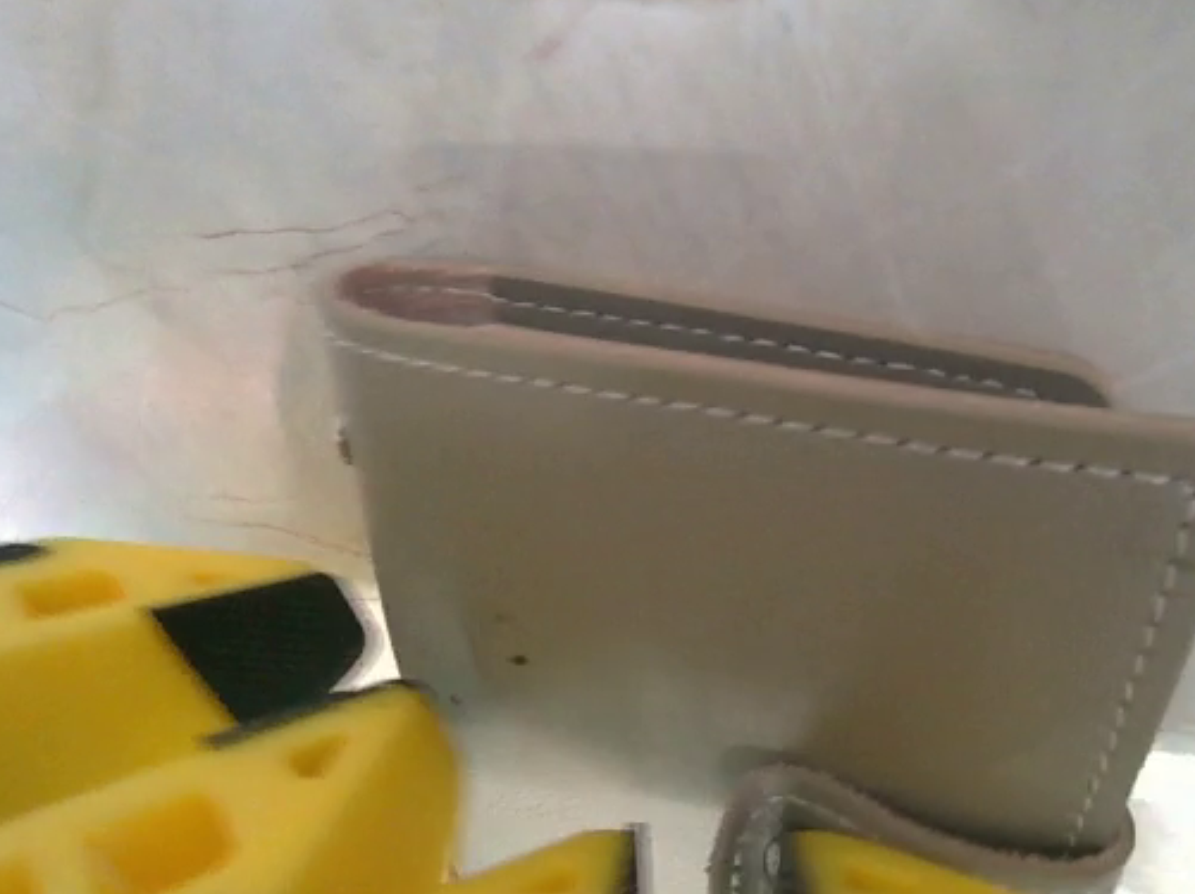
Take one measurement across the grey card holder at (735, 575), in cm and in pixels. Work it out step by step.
Real span ~ 7.6 cm
Opposite edges: (392, 632), (1149, 746)
Span in the image = sqrt((1149 - 392)**2 + (746 - 632)**2) = 766 px
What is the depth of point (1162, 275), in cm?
7.1
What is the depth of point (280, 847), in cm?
7.5
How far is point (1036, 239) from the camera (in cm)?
7.3
